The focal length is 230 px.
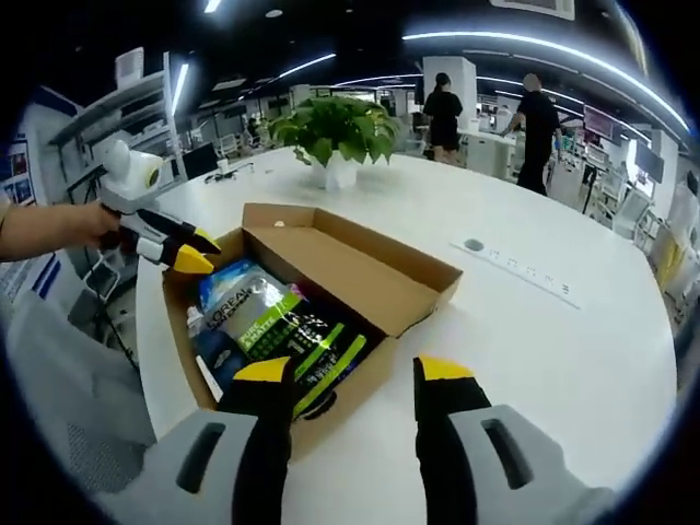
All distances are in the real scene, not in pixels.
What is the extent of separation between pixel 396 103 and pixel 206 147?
5.016 metres

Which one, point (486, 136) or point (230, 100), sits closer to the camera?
point (486, 136)

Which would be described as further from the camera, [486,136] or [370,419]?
[486,136]

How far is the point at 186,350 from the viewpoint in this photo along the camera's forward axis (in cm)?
17.6

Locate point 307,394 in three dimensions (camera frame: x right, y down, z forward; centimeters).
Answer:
(-3.0, 9.6, 14.1)

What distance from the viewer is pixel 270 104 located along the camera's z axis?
17.176ft

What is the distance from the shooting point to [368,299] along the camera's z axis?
0.222 m

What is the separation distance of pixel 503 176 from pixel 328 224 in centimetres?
309.4

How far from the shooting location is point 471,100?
152.68 inches

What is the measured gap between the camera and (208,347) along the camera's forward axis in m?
0.183

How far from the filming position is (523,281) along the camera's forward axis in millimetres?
314

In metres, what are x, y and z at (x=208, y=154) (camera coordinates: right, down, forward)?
(-1.652, -1.211, 2.107)

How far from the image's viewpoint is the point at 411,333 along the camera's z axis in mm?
269

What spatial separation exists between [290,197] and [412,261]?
0.488 metres

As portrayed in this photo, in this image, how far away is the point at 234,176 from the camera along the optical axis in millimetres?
995

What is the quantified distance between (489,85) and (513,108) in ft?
2.926

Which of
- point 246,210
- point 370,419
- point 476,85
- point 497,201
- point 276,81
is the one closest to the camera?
point 370,419
